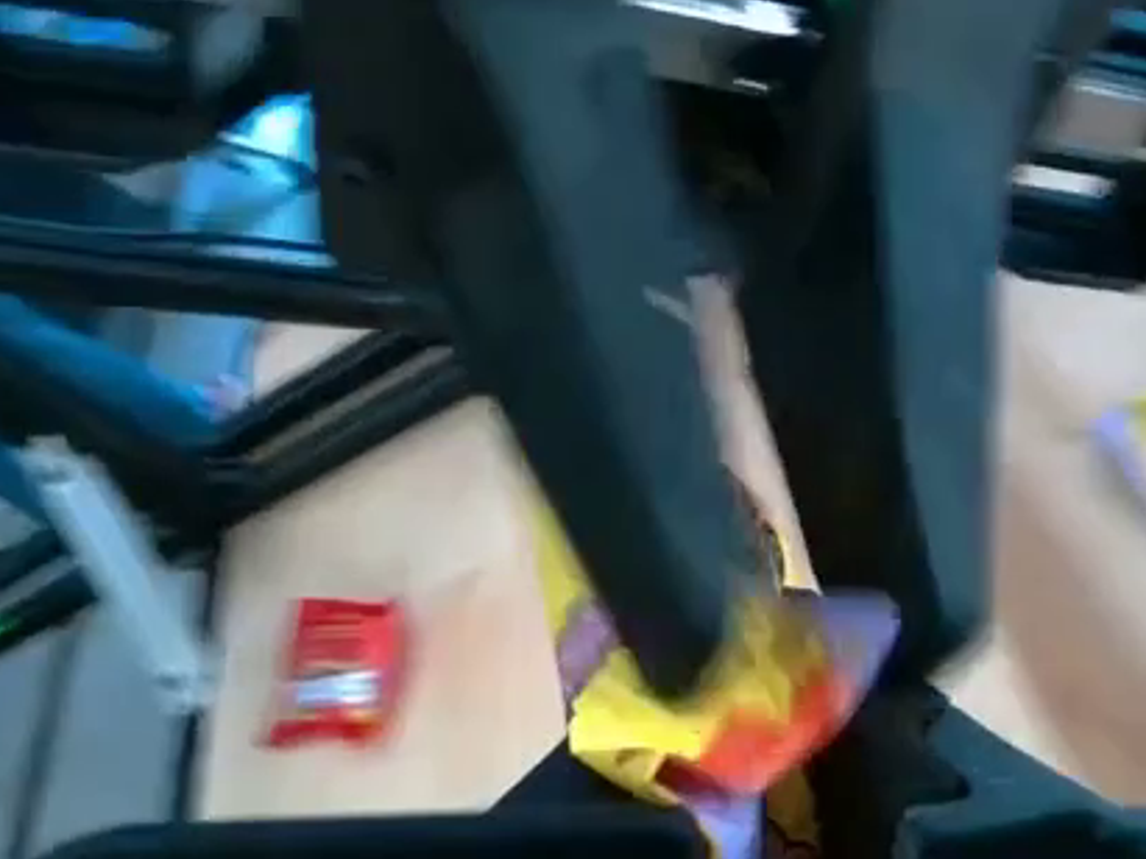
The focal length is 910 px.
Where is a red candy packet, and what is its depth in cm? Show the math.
Pixel: (341, 654)
Opposite edges: (328, 736), (348, 601)
Size in pixels = √((348 - 328)² + (736 - 601)²) = 136 px
Real size ≈ 6.0 cm
Distance from the camera = focal length × real size / size in pixels = 910 × 6.0 / 136 = 40.1 cm
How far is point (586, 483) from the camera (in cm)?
6.6
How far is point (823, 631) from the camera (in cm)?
7.2
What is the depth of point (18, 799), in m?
1.81
